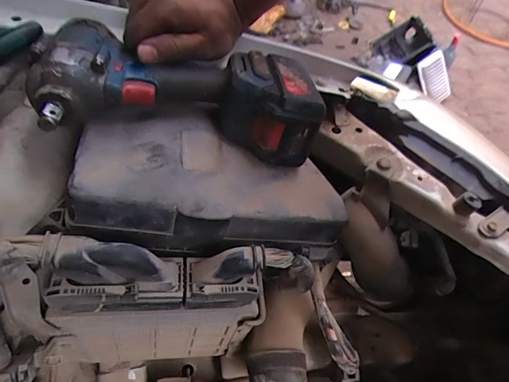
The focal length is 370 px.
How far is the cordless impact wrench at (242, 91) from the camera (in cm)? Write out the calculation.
Edges: (30, 68), (324, 114)
Physical span across the view ≈ 27.1 cm
Apparent span = √((324 − 30)² + (114 − 68)²) = 298 px
Depth = focal length × physical span ÷ apparent span = 370 × 27.1 ÷ 298 = 33.6 cm
